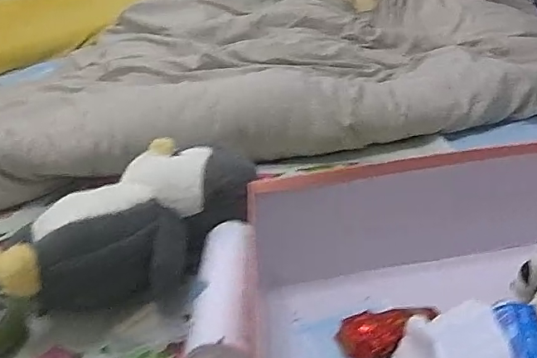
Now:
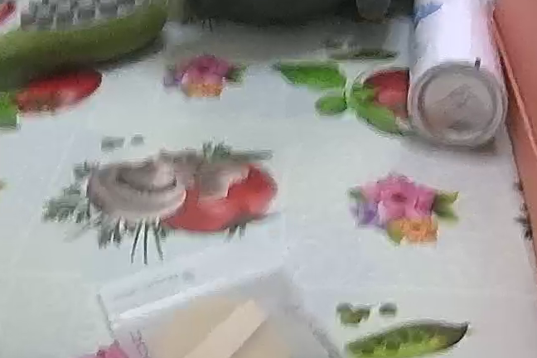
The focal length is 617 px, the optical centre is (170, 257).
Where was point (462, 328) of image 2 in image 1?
out of view
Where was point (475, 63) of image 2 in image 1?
[219, 342]
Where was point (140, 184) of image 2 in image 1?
out of view
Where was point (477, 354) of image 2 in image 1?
out of view
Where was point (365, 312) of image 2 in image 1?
out of view
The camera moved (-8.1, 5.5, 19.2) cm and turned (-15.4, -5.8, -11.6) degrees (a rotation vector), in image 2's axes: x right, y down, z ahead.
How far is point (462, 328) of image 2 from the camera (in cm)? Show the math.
In image 1: out of view, so can't triangulate
Depth ≈ 24.5 cm
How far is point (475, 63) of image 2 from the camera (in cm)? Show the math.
In image 1: (219, 342)
Lens distortion: too large to triangulate
Depth ≈ 30.4 cm
